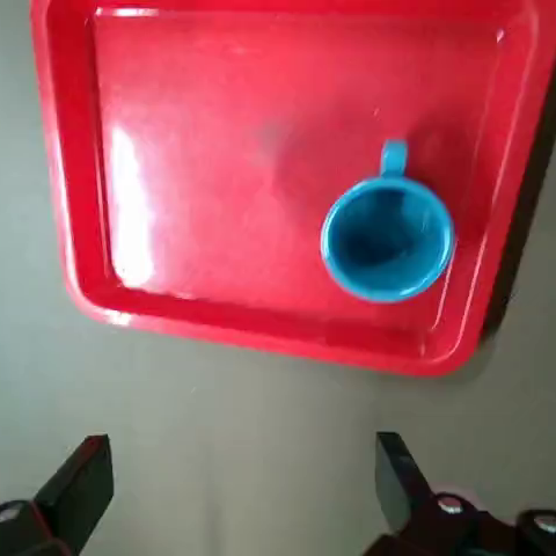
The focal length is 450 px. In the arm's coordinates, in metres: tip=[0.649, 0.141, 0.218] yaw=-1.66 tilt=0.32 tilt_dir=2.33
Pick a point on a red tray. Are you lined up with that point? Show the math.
Red tray: at (248, 336)
Spot straight below the gripper: (319, 256)
Offset right in the image ≈ -0.053 m
Offset up in the image ≈ -0.064 m
Image right, in the arm's axes = (cos(yaw), sin(yaw)) = (cos(-1.66), sin(-1.66)) = (-0.089, -0.996)
Image up, in the arm's axes = (-sin(yaw), cos(yaw)) = (0.996, -0.089)
Move = offset right · image right + offset up · image up = -0.053 · (-0.089, -0.996) + (-0.064) · (0.996, -0.089) = (-0.059, 0.058) m
New position = tip + move = (0.649, 0.141) + (-0.059, 0.058) = (0.590, 0.199) m
Distance to move = √((-0.059)² + 0.058²) = 0.083 m
Lined up (within 0.02 m)? 0.083 ≥ 0.02, so no
